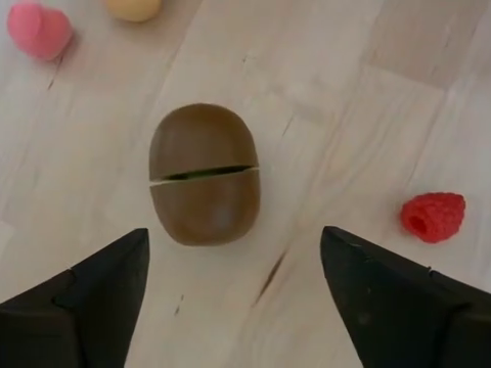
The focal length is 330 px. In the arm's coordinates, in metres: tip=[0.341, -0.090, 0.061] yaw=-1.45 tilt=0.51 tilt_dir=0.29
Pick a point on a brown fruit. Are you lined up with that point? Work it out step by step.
Brown fruit: pixel (202, 154)
Going straight down, the gripper lands at: (228, 243)
Offset right in the image ≈ -0.010 m
Offset up in the image ≈ 0.035 m
Image right, in the arm's axes = (cos(yaw), sin(yaw)) = (cos(-1.45), sin(-1.45)) = (0.121, -0.993)
Image up, in the arm's axes = (-sin(yaw), cos(yaw)) = (0.993, 0.121)
Move = offset right × image right + offset up × image up = -0.010 × (0.121, -0.993) + 0.035 × (0.993, 0.121) = (0.034, 0.014) m
Target = tip + move = (0.341, -0.090) + (0.034, 0.014) = (0.375, -0.076) m
Distance to move = √(0.034² + 0.014²) = 0.037 m
Lined up (within 0.02 m)? 0.037 ≥ 0.02, so no
